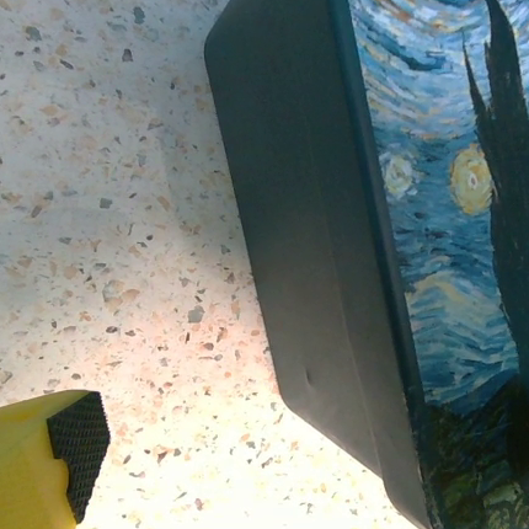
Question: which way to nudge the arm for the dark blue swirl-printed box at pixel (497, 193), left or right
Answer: right

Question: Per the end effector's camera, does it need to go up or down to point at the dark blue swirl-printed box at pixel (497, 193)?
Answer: up

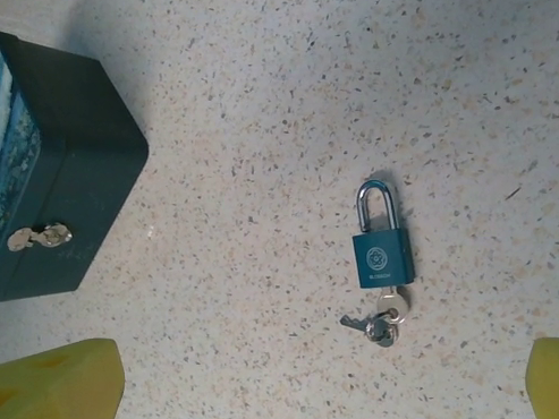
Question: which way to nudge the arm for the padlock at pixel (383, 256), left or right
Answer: right

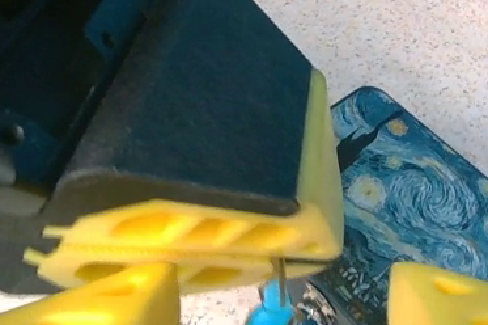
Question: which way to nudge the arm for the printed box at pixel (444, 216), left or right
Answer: right

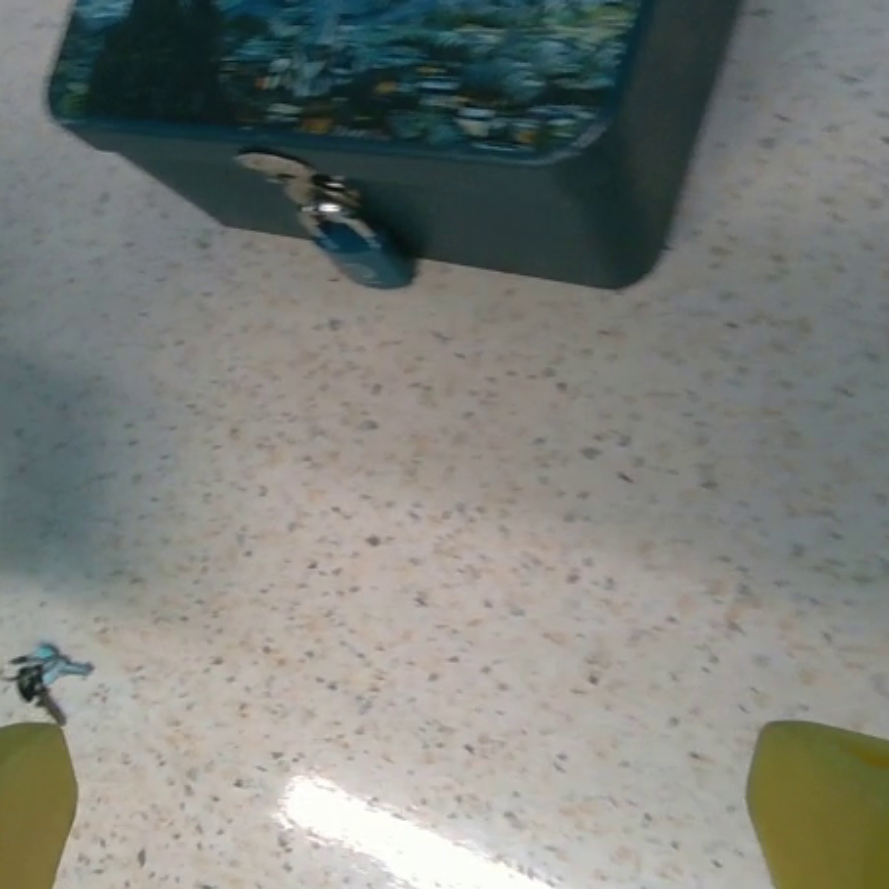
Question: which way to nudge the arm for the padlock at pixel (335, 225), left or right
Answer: left

